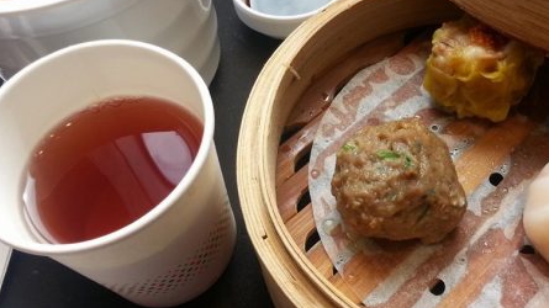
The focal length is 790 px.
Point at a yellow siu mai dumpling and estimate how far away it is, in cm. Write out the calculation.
Position in the image: (479, 69)
Edge pixels: (428, 58), (532, 81)
Span in pixels = sqrt((532 - 428)^2 + (81 - 58)^2) = 107 px
Real span: about 4.2 cm
Distance = focal length * real span / span in pixels = 790 * 4.2 / 107 = 31.0 cm
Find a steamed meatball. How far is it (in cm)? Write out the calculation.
Position in the image: (397, 184)
Edge pixels: (337, 154), (463, 214)
Span in pixels = sqrt((463 - 337)^2 + (214 - 154)^2) = 140 px
Real span: about 4.9 cm
Distance = focal length * real span / span in pixels = 790 * 4.9 / 140 = 27.7 cm
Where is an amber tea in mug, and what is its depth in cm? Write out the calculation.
Position in the image: (107, 166)
Edge pixels: (28, 216), (194, 115)
Span in pixels = sqrt((194 - 28)^2 + (216 - 115)^2) = 194 px
Real span: about 6.8 cm
Distance = focal length * real span / span in pixels = 790 * 6.8 / 194 = 27.7 cm
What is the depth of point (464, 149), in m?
0.320
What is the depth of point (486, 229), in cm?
29.7
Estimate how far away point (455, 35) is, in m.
0.313
